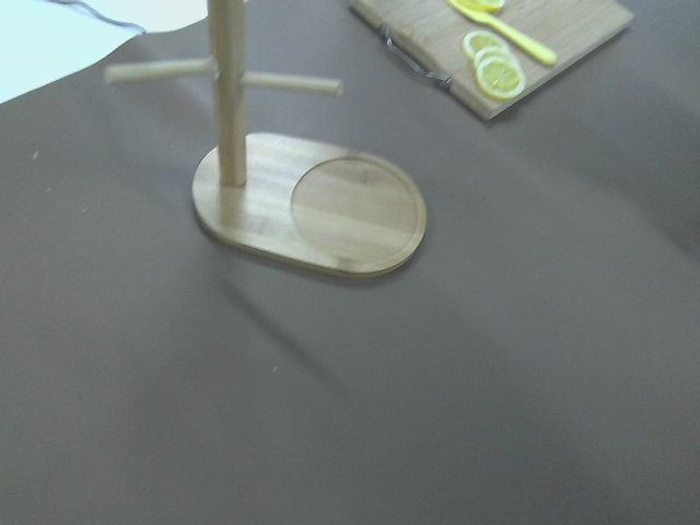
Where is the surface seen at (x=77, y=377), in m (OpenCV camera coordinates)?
(-0.200, 0.082, 0.372)

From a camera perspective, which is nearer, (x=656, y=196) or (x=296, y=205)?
(x=296, y=205)

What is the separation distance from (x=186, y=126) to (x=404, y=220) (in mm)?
236

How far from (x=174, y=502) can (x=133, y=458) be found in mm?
42

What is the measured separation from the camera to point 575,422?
0.413 m

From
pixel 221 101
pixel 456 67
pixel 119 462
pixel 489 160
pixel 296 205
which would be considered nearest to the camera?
pixel 119 462

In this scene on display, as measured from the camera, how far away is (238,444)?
36.6 cm

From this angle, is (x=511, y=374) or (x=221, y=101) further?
(x=511, y=374)

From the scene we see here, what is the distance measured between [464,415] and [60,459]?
292 millimetres

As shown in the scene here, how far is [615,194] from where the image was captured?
55.0cm

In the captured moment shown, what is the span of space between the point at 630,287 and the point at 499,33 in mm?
349

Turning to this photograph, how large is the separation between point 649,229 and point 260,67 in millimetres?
451

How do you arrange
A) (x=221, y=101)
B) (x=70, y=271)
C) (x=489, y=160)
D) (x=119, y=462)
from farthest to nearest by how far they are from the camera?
(x=489, y=160)
(x=70, y=271)
(x=221, y=101)
(x=119, y=462)

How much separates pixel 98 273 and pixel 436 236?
298mm

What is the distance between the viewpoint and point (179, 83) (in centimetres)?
53.3

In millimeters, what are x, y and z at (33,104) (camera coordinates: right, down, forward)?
(-308, -156, 491)

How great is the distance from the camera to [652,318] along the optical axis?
47.6cm

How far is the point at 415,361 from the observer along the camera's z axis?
1.373 ft

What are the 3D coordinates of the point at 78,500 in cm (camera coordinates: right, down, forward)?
(-17.9, 15.4, 33.3)

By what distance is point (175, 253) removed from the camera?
434mm

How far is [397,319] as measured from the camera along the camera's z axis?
1.427 feet

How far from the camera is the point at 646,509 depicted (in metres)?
0.387

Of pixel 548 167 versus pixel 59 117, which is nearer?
pixel 59 117
